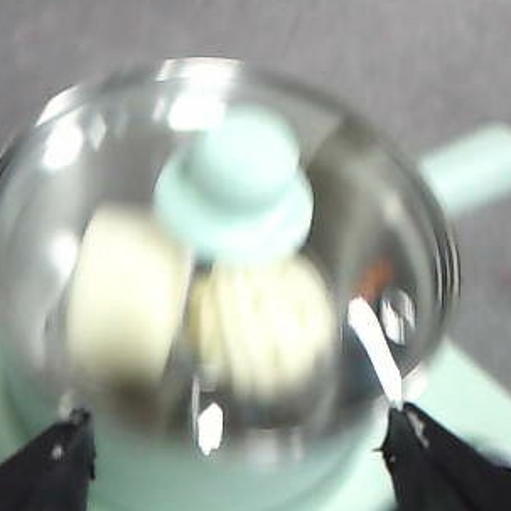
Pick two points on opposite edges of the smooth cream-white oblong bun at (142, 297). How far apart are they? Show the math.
Real span ~ 4.0 cm
Endpoints: (71, 283), (185, 306)
Apparent span = sqrt((185 - 71)**2 + (306 - 283)**2) = 116 px
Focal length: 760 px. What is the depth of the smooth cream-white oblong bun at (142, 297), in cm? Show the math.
Distance = focal length * real span / apparent span = 760 * 4.0 / 116 = 26.2 cm
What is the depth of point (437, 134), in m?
0.513
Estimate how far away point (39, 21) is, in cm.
51.3
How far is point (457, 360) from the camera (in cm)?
34.4
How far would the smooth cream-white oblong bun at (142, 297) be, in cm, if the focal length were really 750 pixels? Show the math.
Distance = focal length * real span / apparent span = 750 * 4.0 / 116 = 25.9 cm
